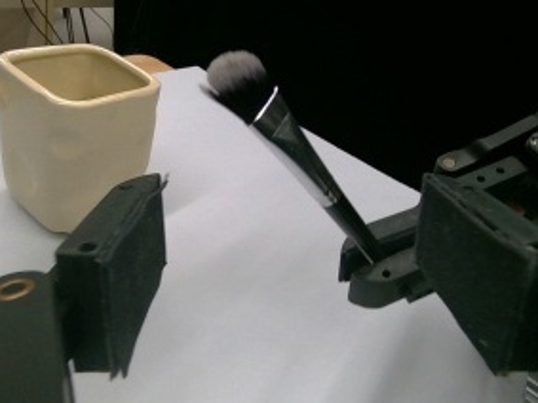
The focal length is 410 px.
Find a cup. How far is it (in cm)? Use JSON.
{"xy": [52, 162], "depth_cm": 24.5}
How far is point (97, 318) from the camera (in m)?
0.074
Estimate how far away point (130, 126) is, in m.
0.264
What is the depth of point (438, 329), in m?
0.313
